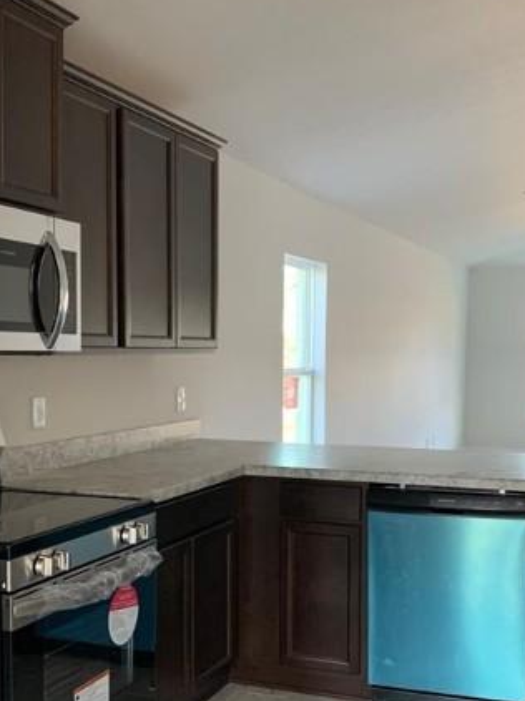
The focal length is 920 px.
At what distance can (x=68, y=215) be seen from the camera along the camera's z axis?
3.02 meters

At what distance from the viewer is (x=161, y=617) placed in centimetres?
294

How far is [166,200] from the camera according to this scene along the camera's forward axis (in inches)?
143

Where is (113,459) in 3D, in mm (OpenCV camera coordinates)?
(-606, 445, 3700)

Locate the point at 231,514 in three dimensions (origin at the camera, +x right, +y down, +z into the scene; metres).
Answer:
(-0.12, 0.63, 3.49)

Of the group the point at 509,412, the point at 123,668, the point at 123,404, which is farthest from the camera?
the point at 509,412

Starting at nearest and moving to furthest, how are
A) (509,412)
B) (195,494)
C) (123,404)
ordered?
(195,494) → (123,404) → (509,412)

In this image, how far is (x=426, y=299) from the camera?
31.2 feet

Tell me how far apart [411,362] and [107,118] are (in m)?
6.18

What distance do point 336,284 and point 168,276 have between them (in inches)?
121

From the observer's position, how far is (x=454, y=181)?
6.84 meters

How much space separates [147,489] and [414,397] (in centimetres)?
659

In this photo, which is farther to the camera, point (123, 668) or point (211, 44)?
point (211, 44)

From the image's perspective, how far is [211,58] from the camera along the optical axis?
3.62m

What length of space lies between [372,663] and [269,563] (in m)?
0.55

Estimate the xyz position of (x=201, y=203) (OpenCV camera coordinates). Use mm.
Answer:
(-258, -618, 3942)

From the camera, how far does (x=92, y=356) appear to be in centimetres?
366

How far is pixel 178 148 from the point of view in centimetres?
370

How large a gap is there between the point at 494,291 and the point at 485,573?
895 cm

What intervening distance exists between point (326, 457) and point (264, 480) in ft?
1.08

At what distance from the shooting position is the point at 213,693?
3448mm

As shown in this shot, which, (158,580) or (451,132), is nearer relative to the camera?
(158,580)

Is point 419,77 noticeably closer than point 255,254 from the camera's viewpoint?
Yes
